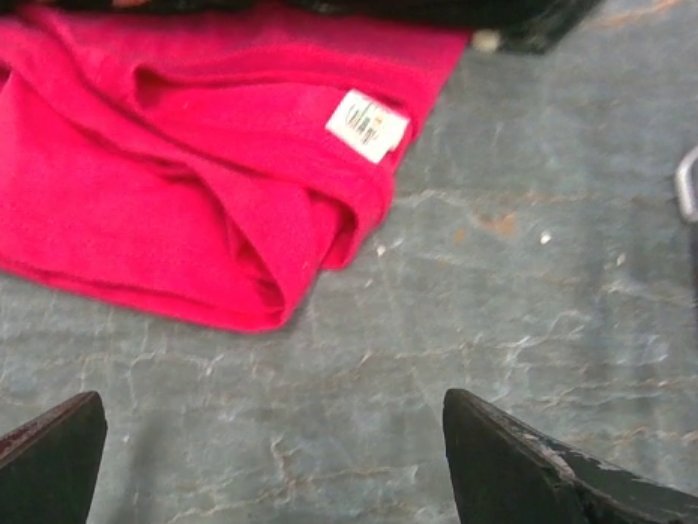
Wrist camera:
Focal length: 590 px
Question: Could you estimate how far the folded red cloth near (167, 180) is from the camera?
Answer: 21.8 centimeters

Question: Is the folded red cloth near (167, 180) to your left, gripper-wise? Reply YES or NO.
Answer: YES

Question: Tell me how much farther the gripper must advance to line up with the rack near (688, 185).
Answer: 13.5 centimeters

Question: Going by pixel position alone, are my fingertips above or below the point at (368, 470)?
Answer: above

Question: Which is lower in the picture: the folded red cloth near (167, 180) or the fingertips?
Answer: the fingertips

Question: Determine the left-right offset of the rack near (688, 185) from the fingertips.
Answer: right 18.7 centimeters

